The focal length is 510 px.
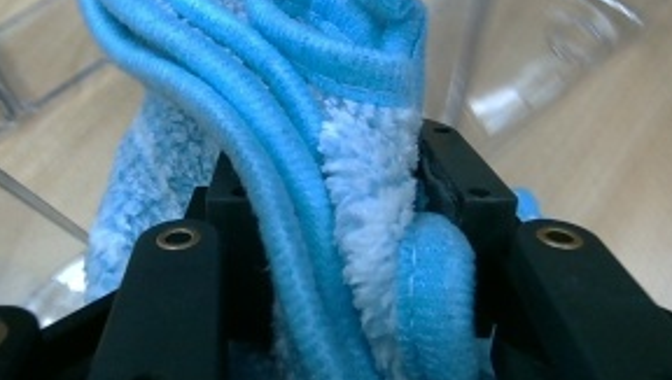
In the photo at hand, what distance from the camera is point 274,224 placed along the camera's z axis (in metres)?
0.08

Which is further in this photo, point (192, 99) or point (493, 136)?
point (493, 136)

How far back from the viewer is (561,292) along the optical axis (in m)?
0.06

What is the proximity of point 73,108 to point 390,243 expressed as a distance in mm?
122

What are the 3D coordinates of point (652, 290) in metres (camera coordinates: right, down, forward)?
(0.070, 0.022, 0.118)

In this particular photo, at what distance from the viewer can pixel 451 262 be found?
74 millimetres

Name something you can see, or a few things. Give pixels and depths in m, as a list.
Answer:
- cloth (276, 71): 0.085 m

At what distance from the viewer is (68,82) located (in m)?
0.16

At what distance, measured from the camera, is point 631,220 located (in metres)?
0.12

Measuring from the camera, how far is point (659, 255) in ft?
0.40

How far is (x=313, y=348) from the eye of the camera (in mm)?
73

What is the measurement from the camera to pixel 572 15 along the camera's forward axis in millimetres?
152

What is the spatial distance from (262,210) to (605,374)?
0.05 metres

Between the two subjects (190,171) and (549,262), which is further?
(190,171)

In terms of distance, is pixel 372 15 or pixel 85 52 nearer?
pixel 372 15

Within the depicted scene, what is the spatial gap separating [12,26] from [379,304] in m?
0.17

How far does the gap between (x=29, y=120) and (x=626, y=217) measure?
0.17 metres

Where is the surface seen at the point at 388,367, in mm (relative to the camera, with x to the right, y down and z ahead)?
(7, 25, 74)
